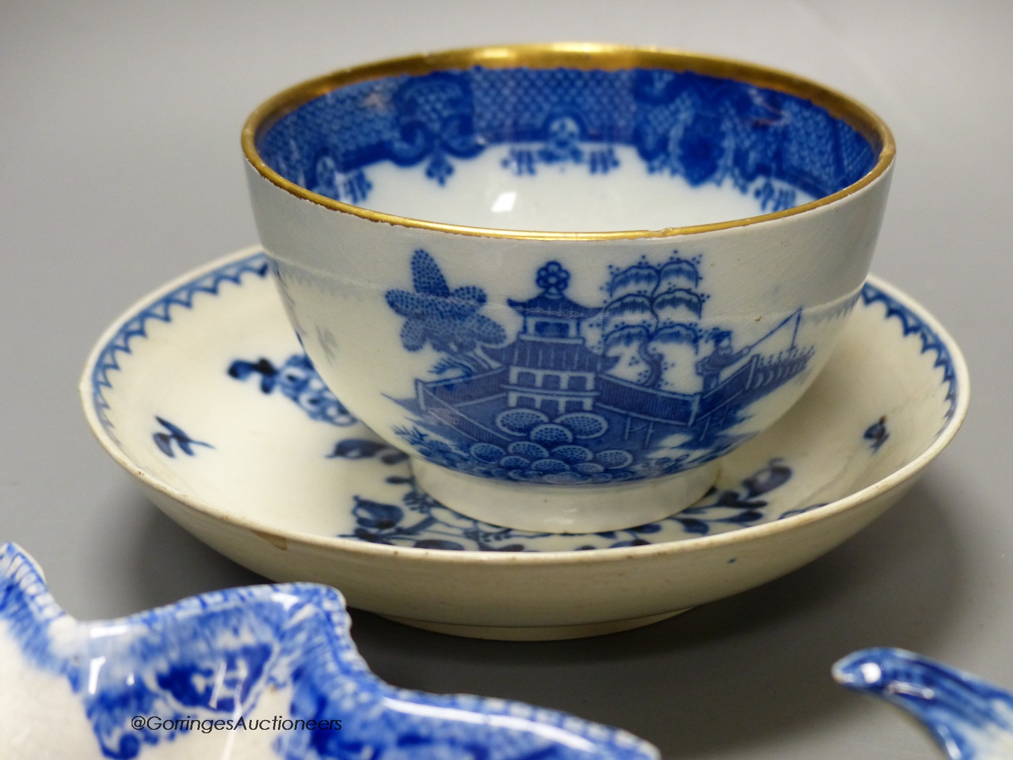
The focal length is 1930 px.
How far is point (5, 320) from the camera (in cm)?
35.9
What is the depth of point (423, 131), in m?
0.321
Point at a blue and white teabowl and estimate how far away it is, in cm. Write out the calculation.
Position in the image: (556, 306)
Opposite edges: (278, 270), (865, 270)
Size in the image = 865 - 278 = 587 px
Actual size ≈ 7.9 cm
Distance = focal length * actual size / size in the image = 1930 * 7.9 / 587 = 26.0 cm
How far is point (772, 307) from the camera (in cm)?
24.8
